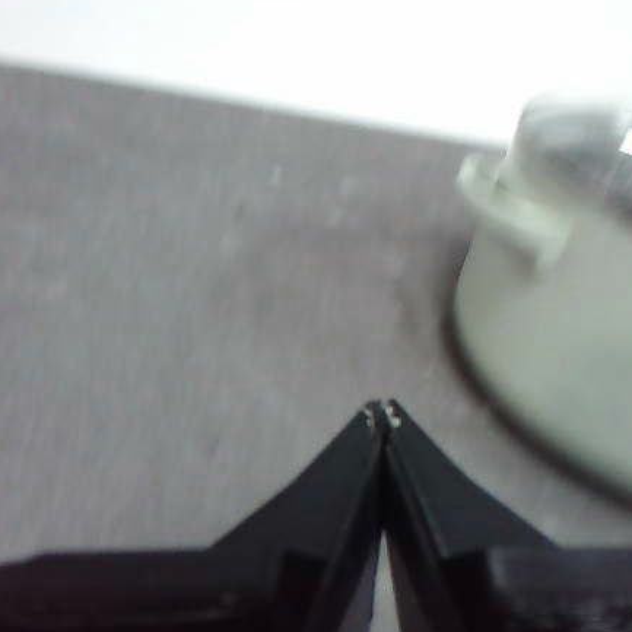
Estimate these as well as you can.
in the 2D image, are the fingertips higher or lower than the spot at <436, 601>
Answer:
Higher.
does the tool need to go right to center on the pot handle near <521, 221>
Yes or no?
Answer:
Yes.
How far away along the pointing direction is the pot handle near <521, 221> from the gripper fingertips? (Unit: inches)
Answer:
7.0
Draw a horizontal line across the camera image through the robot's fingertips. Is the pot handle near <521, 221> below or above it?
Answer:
Above.
